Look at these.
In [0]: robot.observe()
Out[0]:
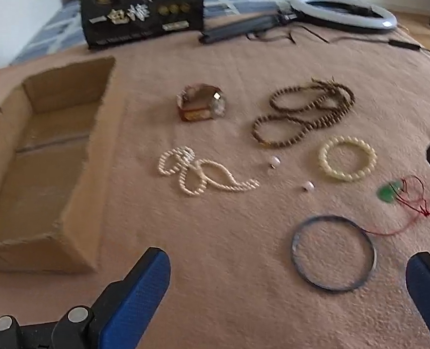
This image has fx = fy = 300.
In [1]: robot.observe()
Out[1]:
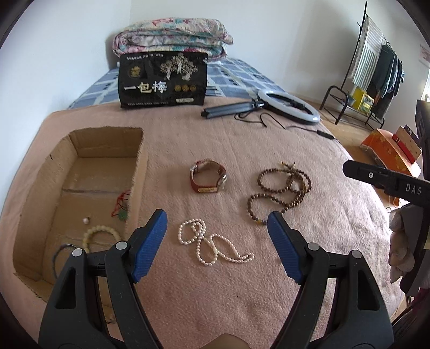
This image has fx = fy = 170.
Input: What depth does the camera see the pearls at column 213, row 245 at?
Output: About 7.4 inches.
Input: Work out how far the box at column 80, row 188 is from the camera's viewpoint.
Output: About 8.0 inches.
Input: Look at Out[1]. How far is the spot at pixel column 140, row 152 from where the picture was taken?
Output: About 7.8 inches.
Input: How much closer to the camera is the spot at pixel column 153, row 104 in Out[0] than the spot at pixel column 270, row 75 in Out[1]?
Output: 44.1 inches.
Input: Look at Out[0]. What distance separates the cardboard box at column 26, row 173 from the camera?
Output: About 12.2 inches.
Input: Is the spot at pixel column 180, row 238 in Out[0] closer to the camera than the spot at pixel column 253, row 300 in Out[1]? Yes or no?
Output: No.
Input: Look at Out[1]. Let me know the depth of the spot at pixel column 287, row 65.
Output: About 55.6 inches.
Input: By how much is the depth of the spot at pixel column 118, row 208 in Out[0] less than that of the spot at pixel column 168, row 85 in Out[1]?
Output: 4.2 inches.
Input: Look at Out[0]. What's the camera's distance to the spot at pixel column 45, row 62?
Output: About 20.5 inches.
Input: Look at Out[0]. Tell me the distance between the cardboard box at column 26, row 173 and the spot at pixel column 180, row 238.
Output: About 8.6 inches.
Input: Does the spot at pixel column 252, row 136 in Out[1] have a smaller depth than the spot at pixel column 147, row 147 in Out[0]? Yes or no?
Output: No.
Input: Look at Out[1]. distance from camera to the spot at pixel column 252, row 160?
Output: About 12.3 inches.
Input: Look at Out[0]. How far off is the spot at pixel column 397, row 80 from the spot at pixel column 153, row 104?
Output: About 14.1 inches.
